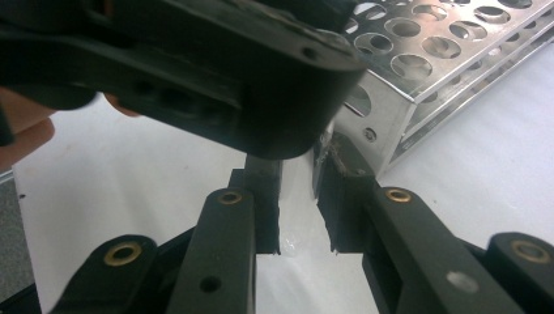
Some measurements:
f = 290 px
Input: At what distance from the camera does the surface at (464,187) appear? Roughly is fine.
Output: It's about 18 cm away.
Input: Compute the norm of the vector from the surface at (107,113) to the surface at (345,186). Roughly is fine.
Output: ~22 cm
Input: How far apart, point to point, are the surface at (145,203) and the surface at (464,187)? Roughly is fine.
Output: roughly 20 cm
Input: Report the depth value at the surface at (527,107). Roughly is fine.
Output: About 21 cm.
